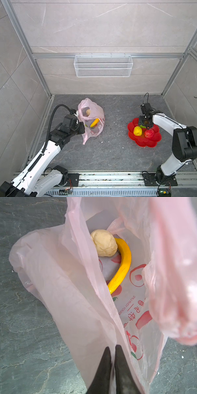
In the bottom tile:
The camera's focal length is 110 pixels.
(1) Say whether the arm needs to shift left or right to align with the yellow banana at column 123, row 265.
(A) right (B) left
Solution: (A)
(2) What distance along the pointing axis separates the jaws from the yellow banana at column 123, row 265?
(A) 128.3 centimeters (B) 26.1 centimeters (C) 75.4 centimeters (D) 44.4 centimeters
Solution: (B)
